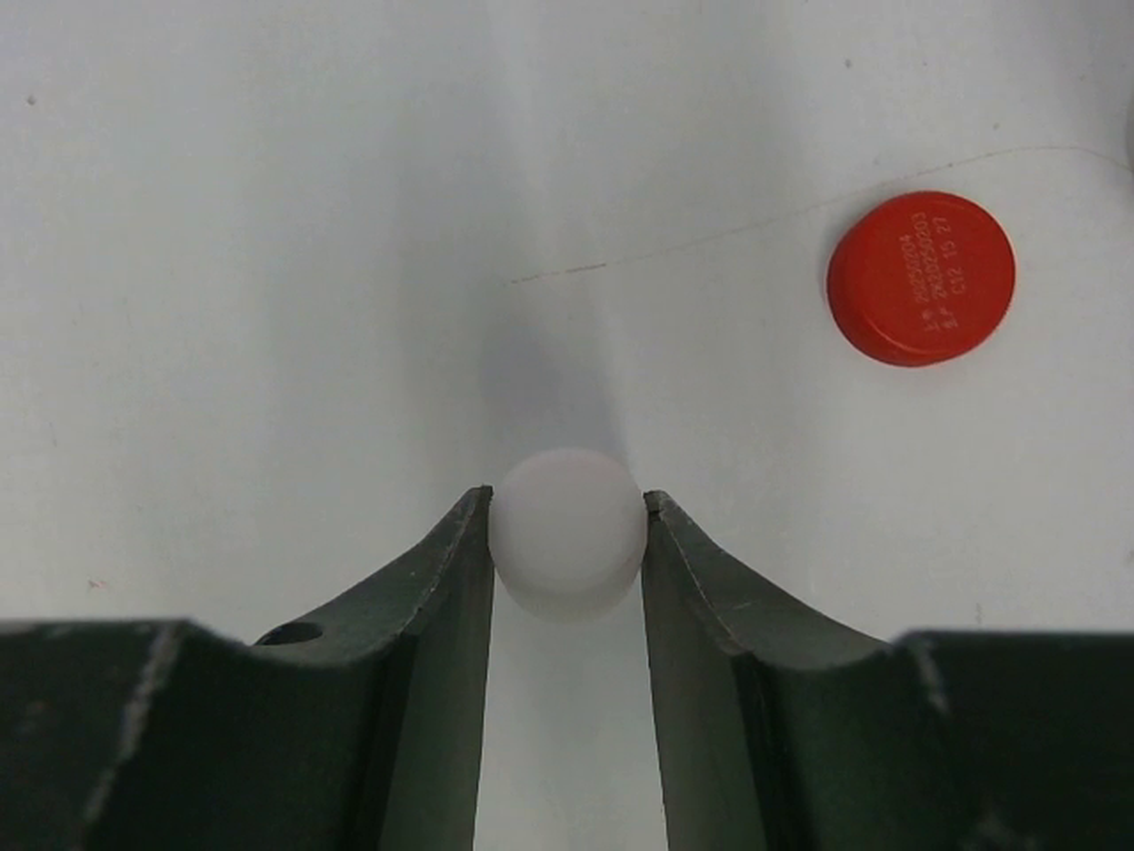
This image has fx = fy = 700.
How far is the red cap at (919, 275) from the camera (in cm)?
16.0
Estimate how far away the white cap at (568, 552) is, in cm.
14.0
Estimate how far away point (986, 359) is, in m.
0.167
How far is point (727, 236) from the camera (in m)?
0.171
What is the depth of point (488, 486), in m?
0.163
